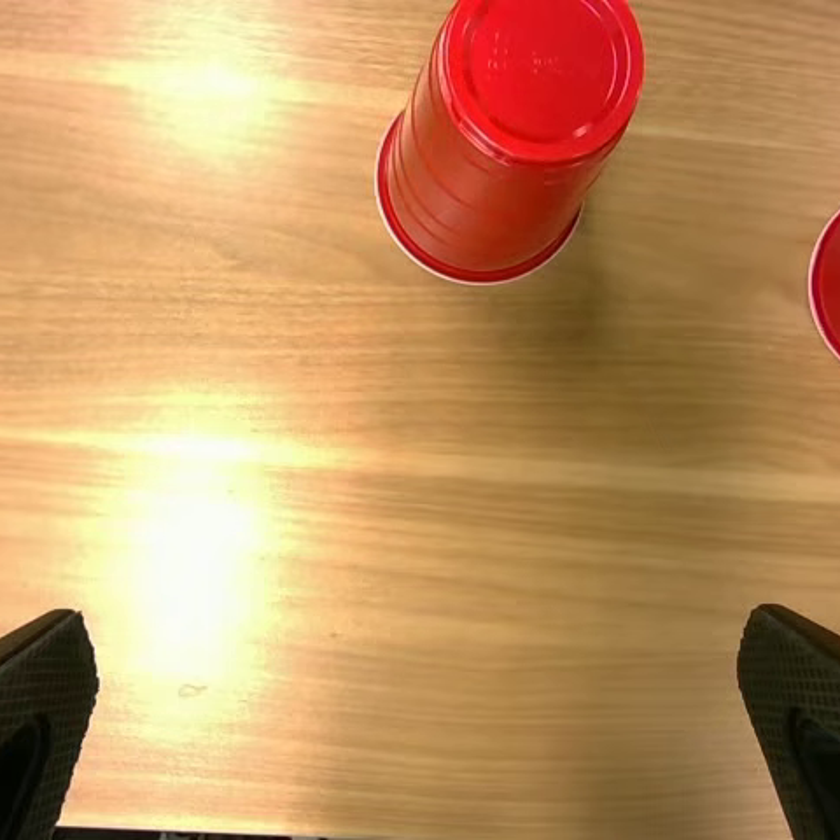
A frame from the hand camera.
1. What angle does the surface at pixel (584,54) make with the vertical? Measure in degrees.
86 degrees
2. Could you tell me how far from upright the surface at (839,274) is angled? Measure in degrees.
5 degrees
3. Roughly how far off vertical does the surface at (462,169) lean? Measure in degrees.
7 degrees
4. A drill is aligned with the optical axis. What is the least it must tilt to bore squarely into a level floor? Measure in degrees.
5 degrees
